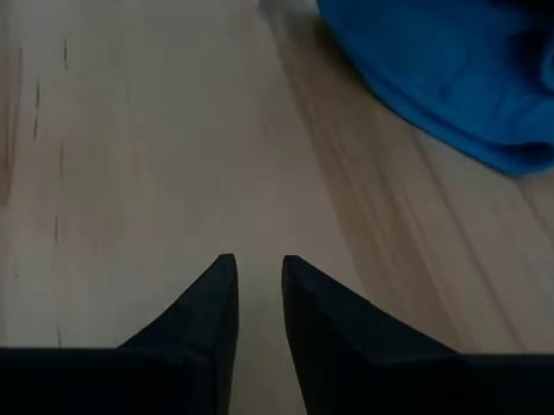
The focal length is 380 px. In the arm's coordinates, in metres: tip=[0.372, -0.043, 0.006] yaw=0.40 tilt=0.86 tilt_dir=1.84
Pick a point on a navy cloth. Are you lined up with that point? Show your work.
Navy cloth: pixel (474, 60)
Spot straight below the gripper: (247, 287)
Error right in the picture ≈ 0.100 m
Error up in the picture ≈ 0.101 m
Picture right, in the arm's axes = (cos(yaw), sin(yaw)) = (cos(0.40), sin(0.40)) = (0.921, 0.389)
Picture up, in the arm's axes = (-sin(yaw), cos(yaw)) = (-0.389, 0.921)
Move = error right · picture right + error up · picture up = 0.100 · (0.921, 0.389) + 0.101 · (-0.389, 0.921) = (0.053, 0.132) m
Goal = tip + move = (0.372, -0.043) + (0.053, 0.132) = (0.425, 0.089) m
Length of the move = √(0.053² + 0.132²) = 0.142 m
Lined up (within 0.02 m)? 0.142 ≥ 0.02, so no
